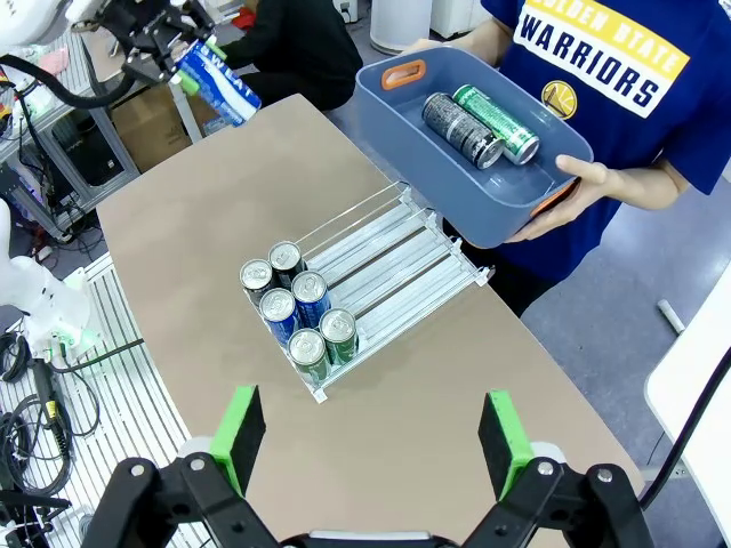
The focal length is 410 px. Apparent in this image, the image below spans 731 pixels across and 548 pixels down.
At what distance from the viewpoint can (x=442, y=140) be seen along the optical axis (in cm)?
53.3

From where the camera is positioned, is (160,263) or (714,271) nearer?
(160,263)

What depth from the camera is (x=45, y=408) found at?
0.708 meters

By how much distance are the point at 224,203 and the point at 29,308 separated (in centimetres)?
50.7

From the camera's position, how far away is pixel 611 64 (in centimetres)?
43.2

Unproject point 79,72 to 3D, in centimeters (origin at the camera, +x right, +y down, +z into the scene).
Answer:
(-127.8, -94.2, 134.0)

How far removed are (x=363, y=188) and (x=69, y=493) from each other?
0.969 meters

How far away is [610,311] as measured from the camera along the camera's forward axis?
171.8 cm

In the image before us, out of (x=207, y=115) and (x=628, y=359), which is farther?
(x=207, y=115)

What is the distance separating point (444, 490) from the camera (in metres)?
0.593

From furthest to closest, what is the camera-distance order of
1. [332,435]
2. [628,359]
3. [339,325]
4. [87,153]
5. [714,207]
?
1. [714,207]
2. [87,153]
3. [628,359]
4. [332,435]
5. [339,325]

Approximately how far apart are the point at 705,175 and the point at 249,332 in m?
0.795

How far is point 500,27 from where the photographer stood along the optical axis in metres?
0.604

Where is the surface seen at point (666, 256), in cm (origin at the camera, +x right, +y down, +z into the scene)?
(166.1, -14.8, 183.4)

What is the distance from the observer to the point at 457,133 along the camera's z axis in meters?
0.508

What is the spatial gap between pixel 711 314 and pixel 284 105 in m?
1.180

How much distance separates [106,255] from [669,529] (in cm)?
240.7

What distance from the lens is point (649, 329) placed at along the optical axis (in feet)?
5.503

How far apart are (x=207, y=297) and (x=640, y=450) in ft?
6.050

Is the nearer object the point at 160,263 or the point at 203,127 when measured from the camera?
the point at 160,263

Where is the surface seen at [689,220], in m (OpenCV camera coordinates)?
(1.981, -0.381, 1.934)

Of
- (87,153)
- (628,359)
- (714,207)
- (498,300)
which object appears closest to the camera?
(498,300)

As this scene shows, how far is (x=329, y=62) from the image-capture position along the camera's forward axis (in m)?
1.596
